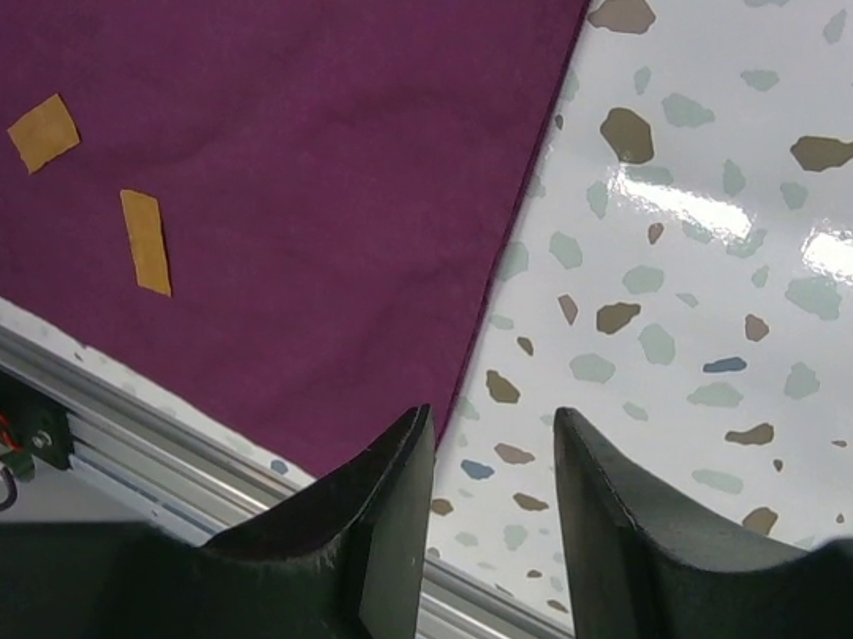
How far should you strafe to line up with the cloth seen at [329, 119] in cm? Number only. Positive means right. -6.7
Where along the depth axis is the cloth, counting from the camera in cm? Number only. 25.2
Do you know how far the fingertips are from the small orange-brown strip seen at [143, 217] in cm? Number only. 27.0
